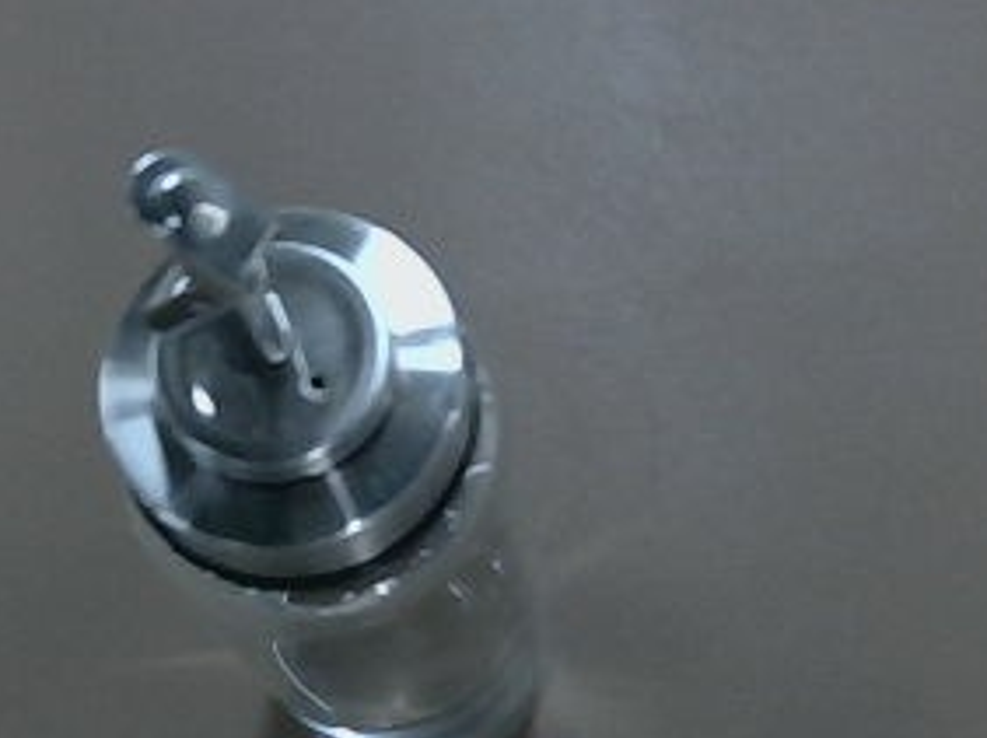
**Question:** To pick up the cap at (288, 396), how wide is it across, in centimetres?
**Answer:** about 5.3 cm

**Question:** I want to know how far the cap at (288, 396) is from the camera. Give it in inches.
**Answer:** about 8.8 in

